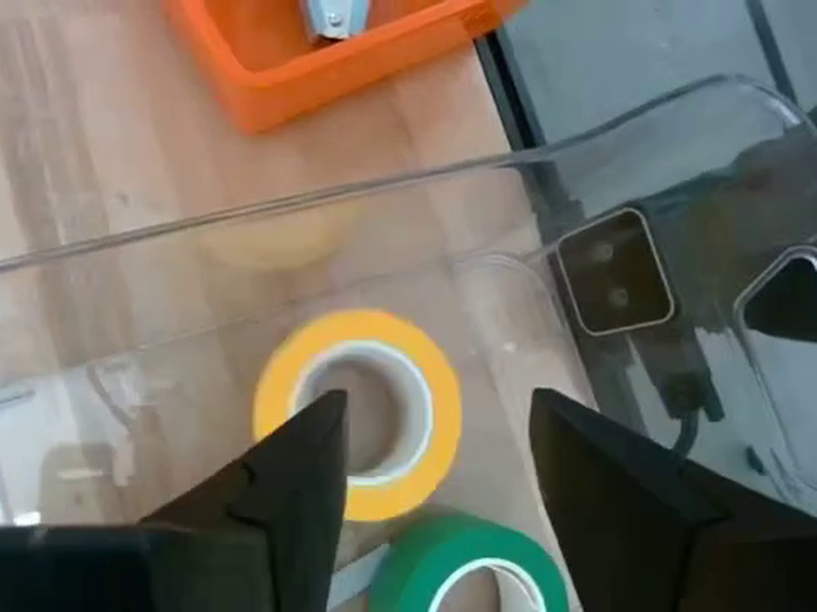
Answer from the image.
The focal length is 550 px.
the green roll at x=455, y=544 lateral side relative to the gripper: right
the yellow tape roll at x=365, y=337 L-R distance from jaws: 17 millimetres to the left
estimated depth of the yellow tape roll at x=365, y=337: 182 millimetres
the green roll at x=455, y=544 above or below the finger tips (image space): below
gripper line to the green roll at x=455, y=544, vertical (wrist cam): 69 millimetres down
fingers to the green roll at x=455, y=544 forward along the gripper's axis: 38 millimetres
